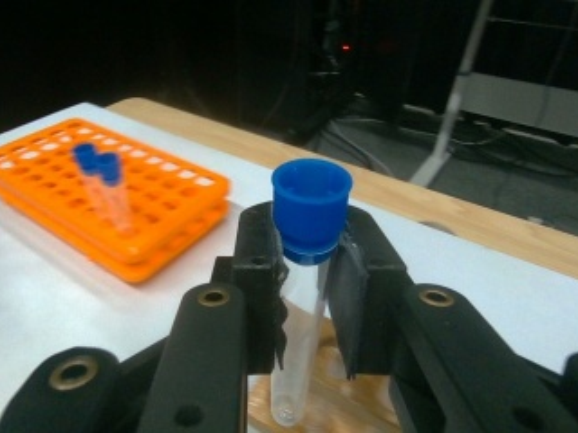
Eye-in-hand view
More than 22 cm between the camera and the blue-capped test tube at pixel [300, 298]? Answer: No
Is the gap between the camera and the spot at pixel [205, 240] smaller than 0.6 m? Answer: Yes
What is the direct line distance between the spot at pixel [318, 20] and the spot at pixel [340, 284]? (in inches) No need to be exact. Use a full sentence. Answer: The spot at pixel [340, 284] lies at a distance from the spot at pixel [318, 20] of about 79 in.
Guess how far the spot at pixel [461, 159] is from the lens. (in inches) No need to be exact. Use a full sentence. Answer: In camera coordinates, the spot at pixel [461, 159] has a depth of 70 in.
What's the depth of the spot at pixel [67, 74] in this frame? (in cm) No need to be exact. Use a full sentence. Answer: From the lens, the spot at pixel [67, 74] is about 121 cm away.
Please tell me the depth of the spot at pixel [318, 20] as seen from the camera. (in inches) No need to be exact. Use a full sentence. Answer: In camera coordinates, the spot at pixel [318, 20] has a depth of 73 in.
